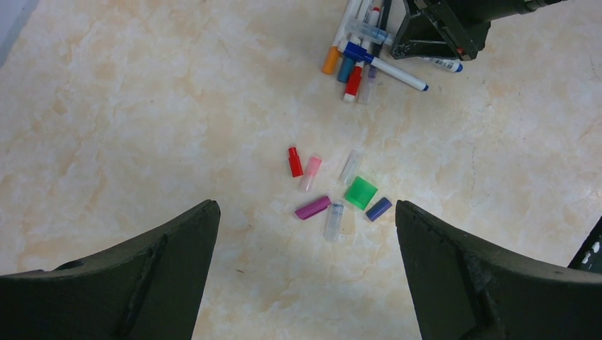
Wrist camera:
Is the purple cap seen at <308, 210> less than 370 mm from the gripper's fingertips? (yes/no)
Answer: Yes.
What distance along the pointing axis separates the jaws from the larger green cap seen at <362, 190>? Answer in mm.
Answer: 122 mm forward.
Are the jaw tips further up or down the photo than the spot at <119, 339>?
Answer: The jaw tips are further up in the photo.
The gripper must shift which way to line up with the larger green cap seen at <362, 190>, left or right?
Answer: Hmm, right.
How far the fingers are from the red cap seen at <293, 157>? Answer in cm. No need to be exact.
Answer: Estimated at 20 cm.
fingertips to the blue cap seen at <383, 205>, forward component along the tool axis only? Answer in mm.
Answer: Around 112 mm forward.
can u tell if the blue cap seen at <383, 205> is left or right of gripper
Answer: Should be right.
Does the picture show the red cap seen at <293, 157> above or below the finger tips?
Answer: In the picture, the red cap seen at <293, 157> is above the finger tips.
